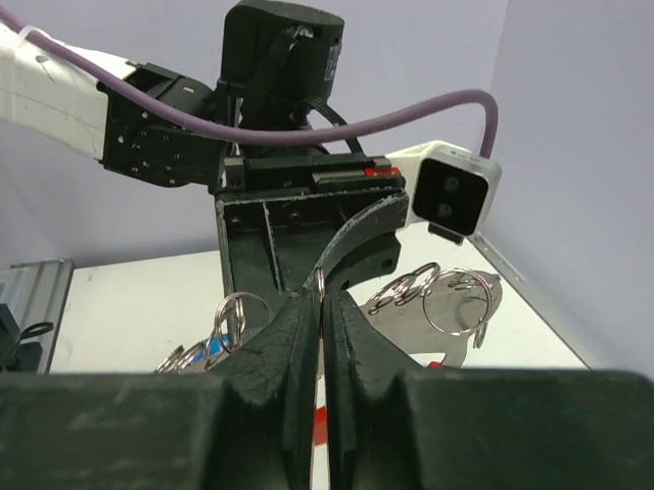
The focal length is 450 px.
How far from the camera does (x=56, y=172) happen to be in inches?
25.87

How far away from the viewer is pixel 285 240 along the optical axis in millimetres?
218

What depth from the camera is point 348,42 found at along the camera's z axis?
0.670 m

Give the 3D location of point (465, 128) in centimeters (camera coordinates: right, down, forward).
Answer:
(25.8, -21.8, 82.1)

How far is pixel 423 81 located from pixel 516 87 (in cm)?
15.2

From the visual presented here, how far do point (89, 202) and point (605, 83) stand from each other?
2.502ft

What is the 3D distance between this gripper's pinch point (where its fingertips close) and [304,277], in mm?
52

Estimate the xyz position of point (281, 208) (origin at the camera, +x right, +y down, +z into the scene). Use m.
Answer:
(-0.022, -0.018, 0.219)

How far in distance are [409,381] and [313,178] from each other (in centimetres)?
19.8

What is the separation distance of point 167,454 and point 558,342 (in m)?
0.723

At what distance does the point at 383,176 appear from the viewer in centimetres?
23.5

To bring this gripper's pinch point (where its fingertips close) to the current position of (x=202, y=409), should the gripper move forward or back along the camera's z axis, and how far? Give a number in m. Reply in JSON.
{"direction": "back", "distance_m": 0.113}

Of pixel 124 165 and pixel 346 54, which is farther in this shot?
pixel 346 54

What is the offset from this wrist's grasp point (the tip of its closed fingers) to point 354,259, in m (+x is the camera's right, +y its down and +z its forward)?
(0.016, -0.010, 0.084)

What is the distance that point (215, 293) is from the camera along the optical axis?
70.0cm

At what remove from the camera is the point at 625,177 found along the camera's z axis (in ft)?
1.838

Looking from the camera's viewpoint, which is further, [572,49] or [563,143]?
[563,143]

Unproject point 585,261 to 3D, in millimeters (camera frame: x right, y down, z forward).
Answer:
(382, 25, 650)

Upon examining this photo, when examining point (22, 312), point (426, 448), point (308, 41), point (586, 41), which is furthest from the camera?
point (22, 312)

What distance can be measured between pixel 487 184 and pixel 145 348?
526 mm

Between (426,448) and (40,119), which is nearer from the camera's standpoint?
(426,448)

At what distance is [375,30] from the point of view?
67.0cm

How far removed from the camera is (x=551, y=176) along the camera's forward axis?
26.92 inches

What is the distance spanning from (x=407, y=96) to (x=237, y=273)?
0.637 metres

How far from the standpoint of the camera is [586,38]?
22.90 inches

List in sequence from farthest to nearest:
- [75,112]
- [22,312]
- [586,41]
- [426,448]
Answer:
1. [22,312]
2. [586,41]
3. [75,112]
4. [426,448]

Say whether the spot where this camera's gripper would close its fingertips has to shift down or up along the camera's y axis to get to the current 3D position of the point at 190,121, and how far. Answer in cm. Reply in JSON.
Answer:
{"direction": "up", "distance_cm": 9.0}
